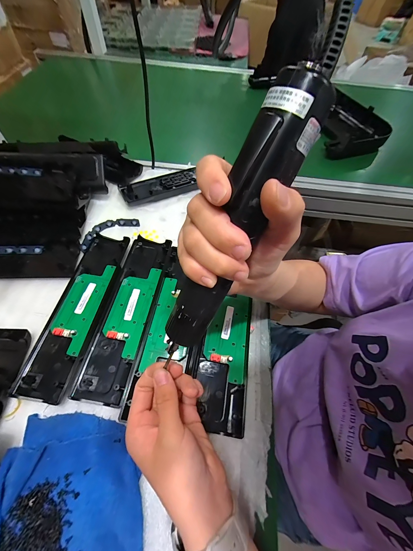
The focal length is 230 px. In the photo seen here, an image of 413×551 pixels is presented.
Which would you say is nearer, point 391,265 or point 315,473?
point 391,265

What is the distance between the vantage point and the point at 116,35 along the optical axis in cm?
89.8

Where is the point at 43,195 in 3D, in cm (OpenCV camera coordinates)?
(-28.0, -13.8, 40.0)

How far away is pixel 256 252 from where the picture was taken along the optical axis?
0.174 meters

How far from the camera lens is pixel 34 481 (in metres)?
0.235

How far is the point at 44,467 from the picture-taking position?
0.240 meters

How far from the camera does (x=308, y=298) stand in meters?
0.319

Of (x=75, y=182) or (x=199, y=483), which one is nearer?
(x=199, y=483)

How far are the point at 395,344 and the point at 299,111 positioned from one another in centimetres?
22.3

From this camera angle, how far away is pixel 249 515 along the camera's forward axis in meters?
0.238

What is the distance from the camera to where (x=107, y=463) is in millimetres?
240

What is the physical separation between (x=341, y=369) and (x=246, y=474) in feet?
0.543

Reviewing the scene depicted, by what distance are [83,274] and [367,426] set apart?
1.344ft

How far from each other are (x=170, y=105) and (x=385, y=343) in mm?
1170

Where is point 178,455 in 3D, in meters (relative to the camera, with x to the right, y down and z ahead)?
(-0.021, 0.138, 0.179)

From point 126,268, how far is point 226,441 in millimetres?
272

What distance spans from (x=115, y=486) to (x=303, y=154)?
33.1 centimetres

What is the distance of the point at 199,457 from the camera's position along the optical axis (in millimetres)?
187

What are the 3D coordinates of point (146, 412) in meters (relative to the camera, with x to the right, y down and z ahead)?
(-0.057, 0.128, 0.218)

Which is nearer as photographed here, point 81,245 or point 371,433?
point 371,433

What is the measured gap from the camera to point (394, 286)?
0.815ft

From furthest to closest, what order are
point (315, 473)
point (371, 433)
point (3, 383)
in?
point (315, 473)
point (3, 383)
point (371, 433)

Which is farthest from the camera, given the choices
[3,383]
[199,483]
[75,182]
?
[75,182]
